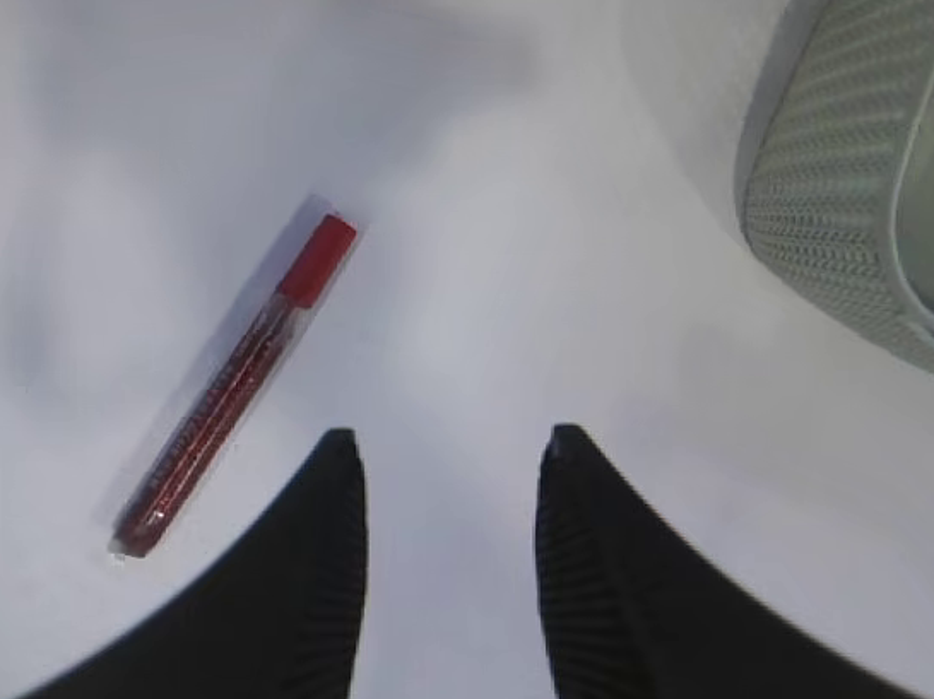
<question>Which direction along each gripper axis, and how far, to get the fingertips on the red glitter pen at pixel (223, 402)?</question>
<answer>0.073 m left; 0.081 m down; 0.139 m forward.</answer>
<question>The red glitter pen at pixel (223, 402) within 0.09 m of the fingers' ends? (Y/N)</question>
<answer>N.</answer>
